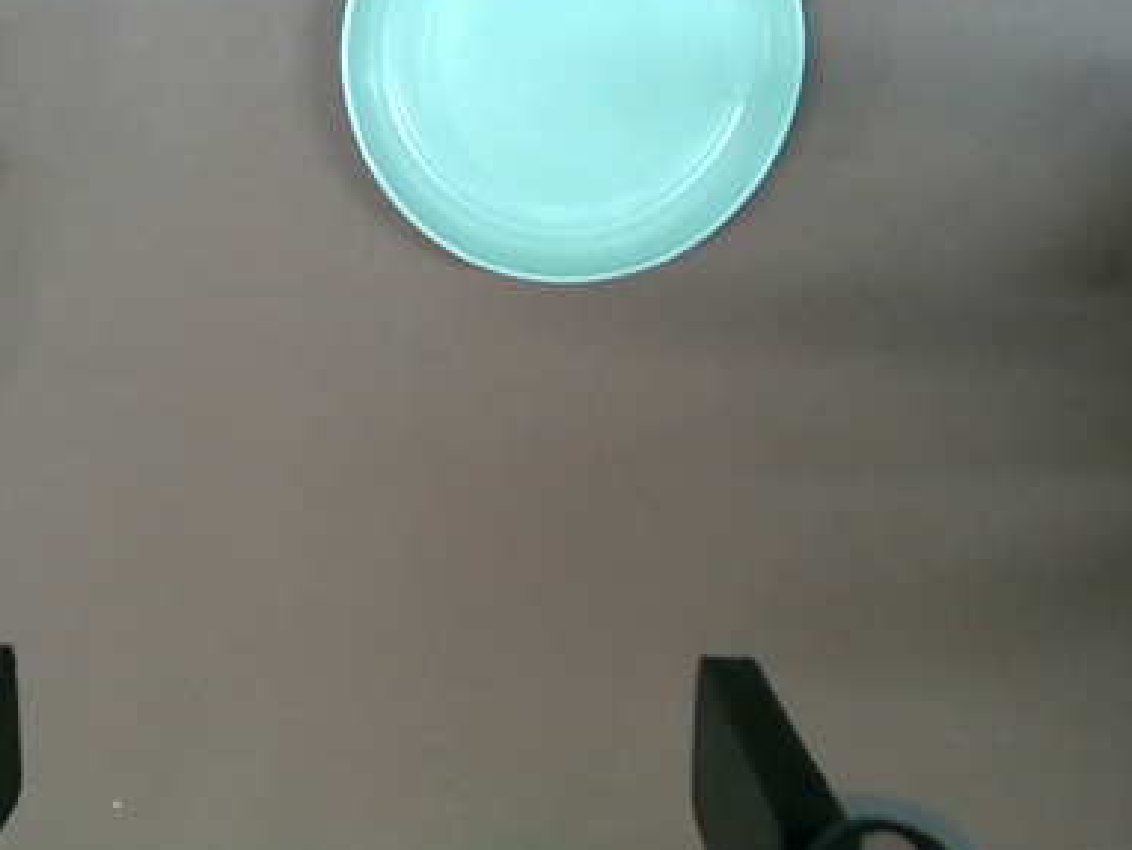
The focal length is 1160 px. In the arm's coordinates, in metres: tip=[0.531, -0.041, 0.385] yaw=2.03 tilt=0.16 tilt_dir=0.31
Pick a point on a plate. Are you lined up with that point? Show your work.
Plate: pixel (577, 13)
Spot straight below the gripper: (426, 226)
Gap right in the image: about 0.068 m
Gap up in the image: about 0.092 m
Image right, in the arm's axes = (cos(yaw), sin(yaw)) = (cos(2.03), sin(2.03)) = (-0.443, 0.896)
Image up, in the arm's axes = (-sin(yaw), cos(yaw)) = (-0.896, -0.443)
Move = gap right * image right + gap up * image up = 0.068 * (-0.443, 0.896) + 0.092 * (-0.896, -0.443) = (-0.113, 0.020) m
Goal = tip + move = (0.531, -0.041) + (-0.113, 0.020) = (0.418, -0.021) m
Distance to move = sqrt((-0.113)^2 + 0.020^2) = 0.115 m
Lined up (within 0.02 m)? 0.115 >= 0.02, so no
